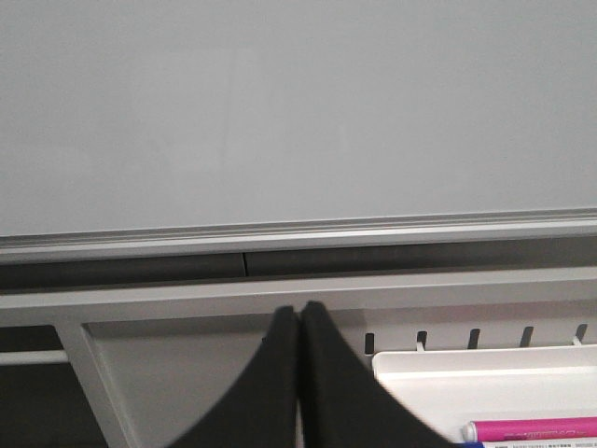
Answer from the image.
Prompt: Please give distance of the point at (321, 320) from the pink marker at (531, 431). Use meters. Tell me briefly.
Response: Best guess: 0.305 m.

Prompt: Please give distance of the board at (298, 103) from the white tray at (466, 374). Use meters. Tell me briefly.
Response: Best guess: 0.260 m.

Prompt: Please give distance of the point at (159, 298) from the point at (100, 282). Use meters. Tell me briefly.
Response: Best guess: 0.046 m.

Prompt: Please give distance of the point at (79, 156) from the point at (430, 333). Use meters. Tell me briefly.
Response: Best guess: 0.279 m.

